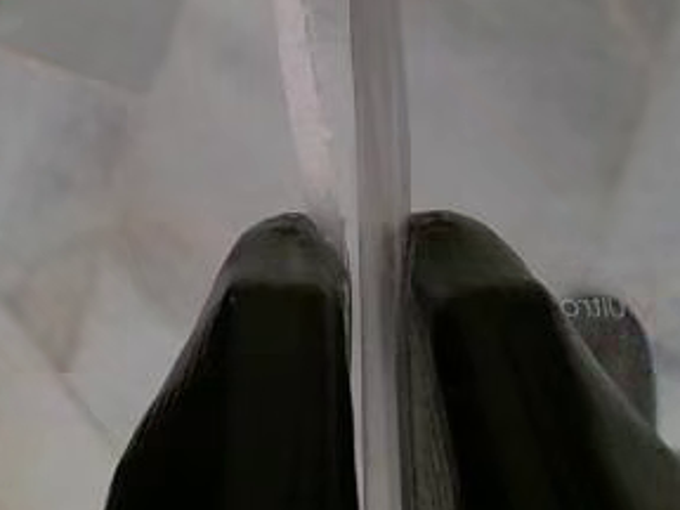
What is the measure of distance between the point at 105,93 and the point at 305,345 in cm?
65.6

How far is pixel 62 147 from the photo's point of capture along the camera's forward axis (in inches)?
27.48

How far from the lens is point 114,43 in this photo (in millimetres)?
689

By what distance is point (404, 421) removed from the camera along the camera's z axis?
83mm

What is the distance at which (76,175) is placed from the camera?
2.291 ft

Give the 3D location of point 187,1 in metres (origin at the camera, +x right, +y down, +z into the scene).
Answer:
(-0.111, -0.186, 0.682)

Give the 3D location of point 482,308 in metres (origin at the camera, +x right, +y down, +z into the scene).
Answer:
(0.011, 0.004, 0.074)

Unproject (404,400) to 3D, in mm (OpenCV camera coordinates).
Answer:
(5, 12, 83)

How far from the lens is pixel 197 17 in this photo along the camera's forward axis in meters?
0.682

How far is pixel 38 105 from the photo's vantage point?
69.8 centimetres

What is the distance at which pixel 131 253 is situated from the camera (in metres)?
0.699

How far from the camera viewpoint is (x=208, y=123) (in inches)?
27.02

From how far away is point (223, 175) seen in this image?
2.258 ft
